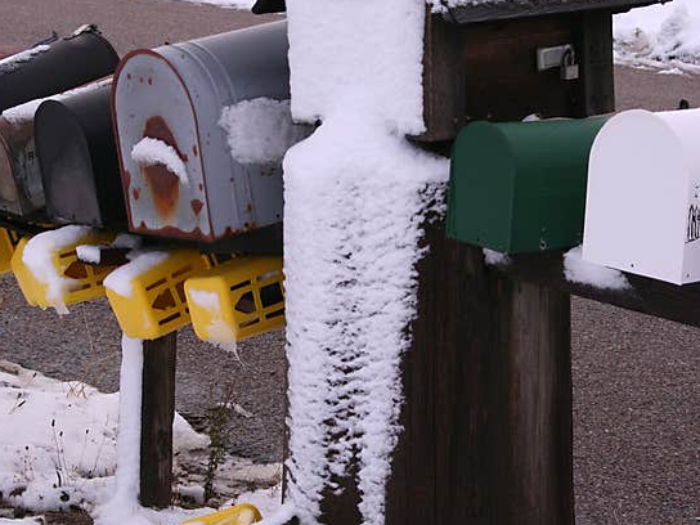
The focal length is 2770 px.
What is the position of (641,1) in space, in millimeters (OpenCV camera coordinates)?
(516, -462, 4906)

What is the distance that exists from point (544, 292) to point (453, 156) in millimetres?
565

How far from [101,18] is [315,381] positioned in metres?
15.8

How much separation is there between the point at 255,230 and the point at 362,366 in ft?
1.75

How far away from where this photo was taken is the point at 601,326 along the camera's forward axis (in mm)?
10036

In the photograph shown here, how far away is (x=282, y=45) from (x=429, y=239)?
2.72 ft

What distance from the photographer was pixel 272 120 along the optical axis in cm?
506

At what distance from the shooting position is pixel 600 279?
4.03 metres

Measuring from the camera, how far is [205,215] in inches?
194

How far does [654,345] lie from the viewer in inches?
378

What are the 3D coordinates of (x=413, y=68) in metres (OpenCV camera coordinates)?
(0.10, -0.31, 4.39)

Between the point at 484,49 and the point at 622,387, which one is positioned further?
the point at 622,387

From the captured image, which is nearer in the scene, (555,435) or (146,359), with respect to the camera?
(555,435)

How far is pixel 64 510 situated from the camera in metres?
6.91

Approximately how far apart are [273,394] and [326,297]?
4.26 meters

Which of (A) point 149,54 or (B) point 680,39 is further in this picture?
(B) point 680,39

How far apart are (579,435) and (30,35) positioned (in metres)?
11.7

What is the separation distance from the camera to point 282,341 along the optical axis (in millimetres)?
9784

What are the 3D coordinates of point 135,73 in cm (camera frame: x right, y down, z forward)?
(-39, -34, 500)

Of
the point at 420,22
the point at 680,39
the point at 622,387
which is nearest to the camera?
the point at 420,22

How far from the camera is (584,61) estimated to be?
498cm

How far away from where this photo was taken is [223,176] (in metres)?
4.93

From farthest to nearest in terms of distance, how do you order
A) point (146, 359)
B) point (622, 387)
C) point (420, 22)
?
point (622, 387) > point (146, 359) > point (420, 22)
